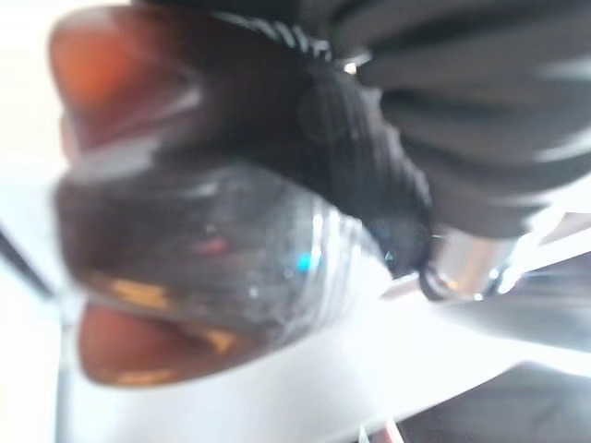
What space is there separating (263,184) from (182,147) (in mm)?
21

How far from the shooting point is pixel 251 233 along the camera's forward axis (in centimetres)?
7.2

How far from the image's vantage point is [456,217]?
0.07 m

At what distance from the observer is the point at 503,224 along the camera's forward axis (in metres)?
0.07

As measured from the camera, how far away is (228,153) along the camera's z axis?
6.9 cm

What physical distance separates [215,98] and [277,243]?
1.52 inches

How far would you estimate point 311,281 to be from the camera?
76 millimetres

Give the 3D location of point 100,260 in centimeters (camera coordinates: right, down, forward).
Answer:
(-4.5, 0.5, 6.5)

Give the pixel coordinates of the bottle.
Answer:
[193,231]

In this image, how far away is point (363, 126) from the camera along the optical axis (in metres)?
0.07

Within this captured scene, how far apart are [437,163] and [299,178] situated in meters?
0.03

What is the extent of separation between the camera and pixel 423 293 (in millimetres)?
96

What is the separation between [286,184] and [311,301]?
3.2 centimetres

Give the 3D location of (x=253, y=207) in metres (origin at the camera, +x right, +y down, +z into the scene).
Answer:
(-0.012, -0.008, 0.072)

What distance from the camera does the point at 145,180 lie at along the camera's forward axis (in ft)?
0.22
